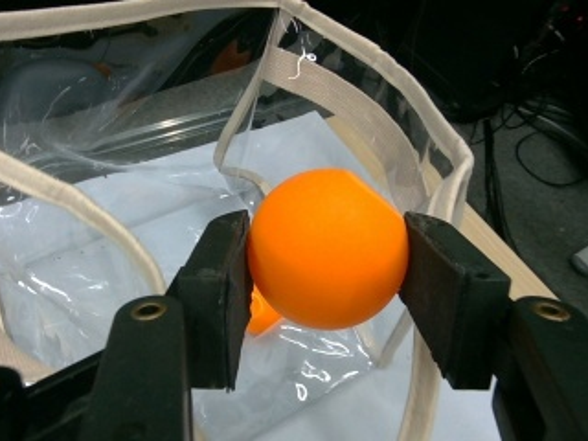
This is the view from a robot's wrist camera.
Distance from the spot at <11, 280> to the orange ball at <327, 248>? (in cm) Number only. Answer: 32.5
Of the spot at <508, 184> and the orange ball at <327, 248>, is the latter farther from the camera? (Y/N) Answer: N.
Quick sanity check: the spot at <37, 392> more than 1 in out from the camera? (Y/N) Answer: Y.
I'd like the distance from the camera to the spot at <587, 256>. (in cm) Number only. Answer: 119.9
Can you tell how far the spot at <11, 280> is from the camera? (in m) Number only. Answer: 0.307
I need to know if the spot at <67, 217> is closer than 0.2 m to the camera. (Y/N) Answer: N.
